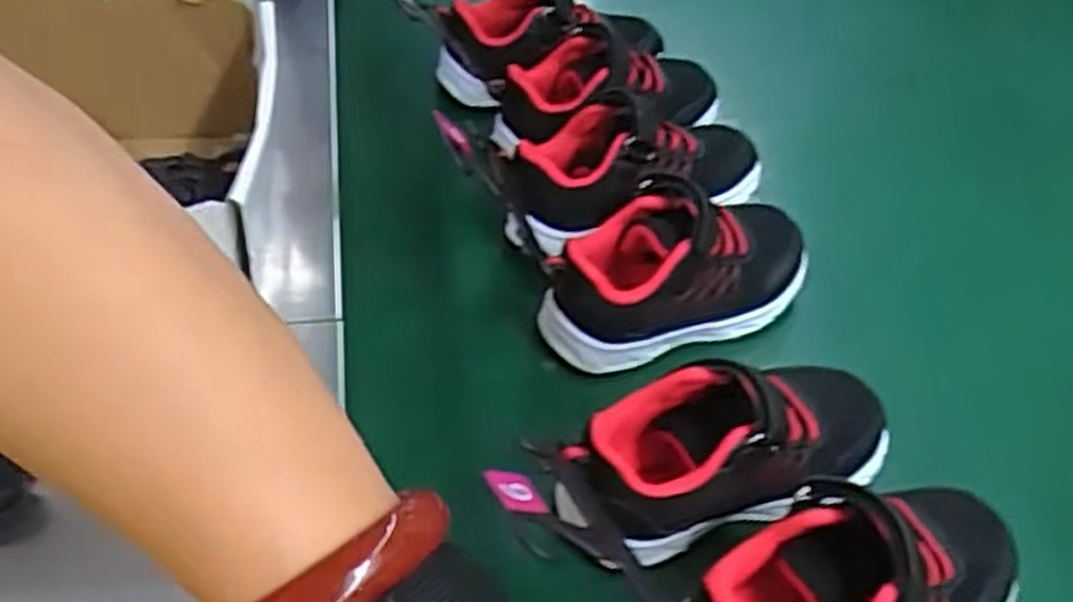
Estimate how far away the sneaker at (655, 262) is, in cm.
48.3
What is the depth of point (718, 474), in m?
0.374
